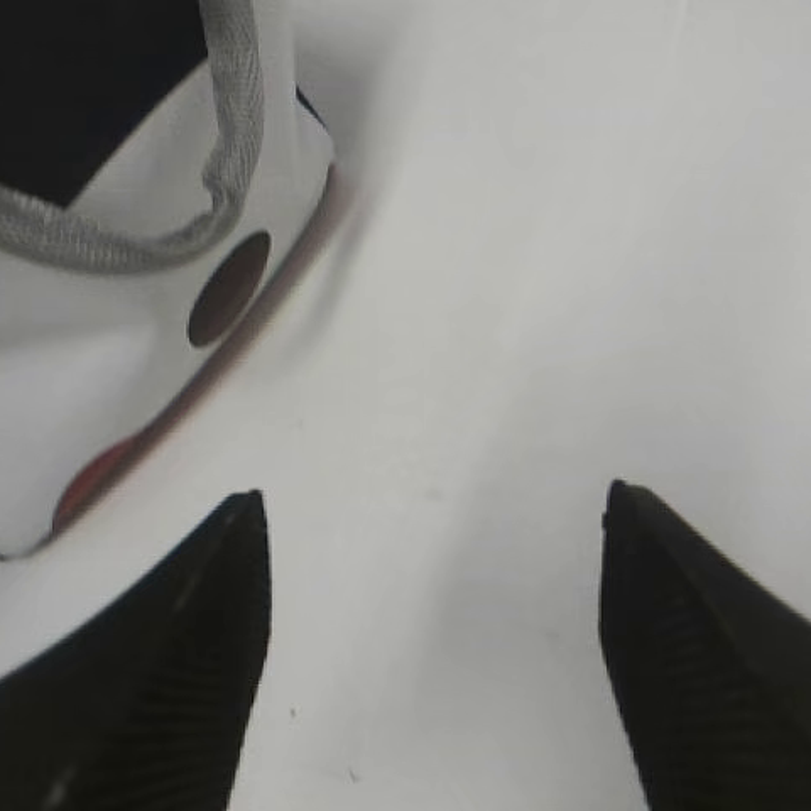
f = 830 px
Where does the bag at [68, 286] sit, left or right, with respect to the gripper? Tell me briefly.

Pretty sure it's left.

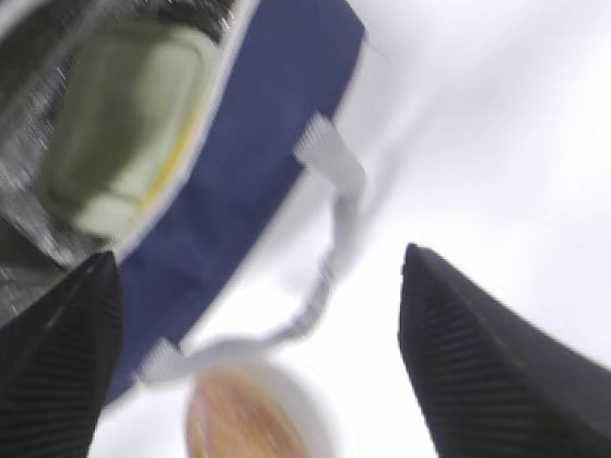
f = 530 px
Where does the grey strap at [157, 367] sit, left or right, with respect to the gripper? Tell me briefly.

Pretty sure it's left.

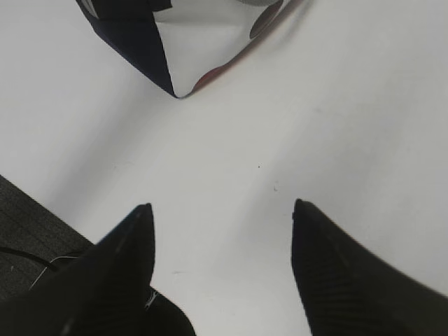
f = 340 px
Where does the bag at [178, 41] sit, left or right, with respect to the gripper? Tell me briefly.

Pretty sure it's left.

